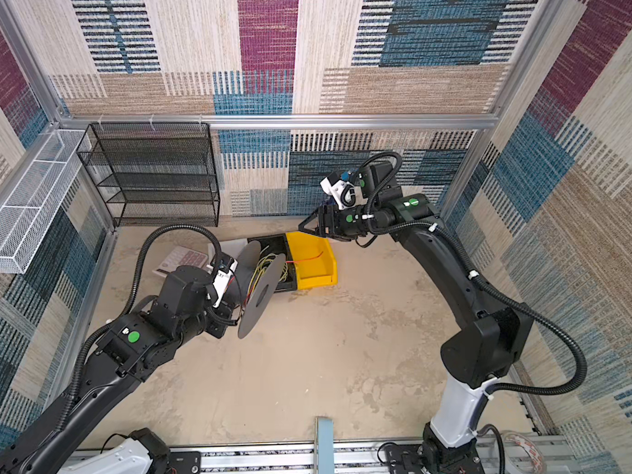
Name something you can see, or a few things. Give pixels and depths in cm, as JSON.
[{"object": "black mesh shelf rack", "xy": [152, 170], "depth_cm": 112.2}, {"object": "aluminium base rail", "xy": [245, 471], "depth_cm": 75.6}, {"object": "white wire mesh basket", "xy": [9, 243], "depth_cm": 71.5}]
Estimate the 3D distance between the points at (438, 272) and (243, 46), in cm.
67.9
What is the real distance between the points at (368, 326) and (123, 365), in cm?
71.1
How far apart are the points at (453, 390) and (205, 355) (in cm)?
58.4
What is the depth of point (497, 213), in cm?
99.9
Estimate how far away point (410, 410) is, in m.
0.827
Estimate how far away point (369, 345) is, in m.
0.934
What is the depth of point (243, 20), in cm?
79.0
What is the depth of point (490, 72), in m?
0.910
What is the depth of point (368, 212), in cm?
63.0
